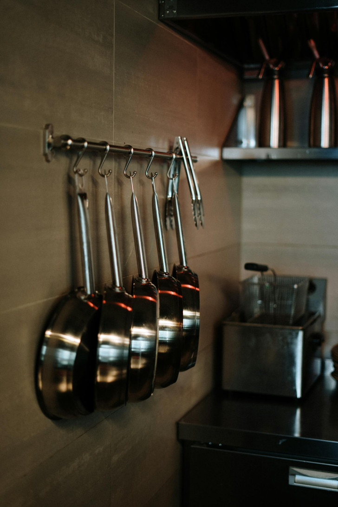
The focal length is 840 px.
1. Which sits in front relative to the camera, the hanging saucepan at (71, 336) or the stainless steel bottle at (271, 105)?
hanging saucepan
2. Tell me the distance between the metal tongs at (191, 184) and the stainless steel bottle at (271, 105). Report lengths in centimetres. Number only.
61
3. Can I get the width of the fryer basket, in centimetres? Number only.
18
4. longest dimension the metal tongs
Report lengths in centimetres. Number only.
21
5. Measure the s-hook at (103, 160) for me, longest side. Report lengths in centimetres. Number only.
7
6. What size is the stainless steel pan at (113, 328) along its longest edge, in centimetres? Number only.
44
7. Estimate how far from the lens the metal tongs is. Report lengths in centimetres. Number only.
188
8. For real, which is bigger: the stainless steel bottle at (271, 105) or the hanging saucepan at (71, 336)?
hanging saucepan
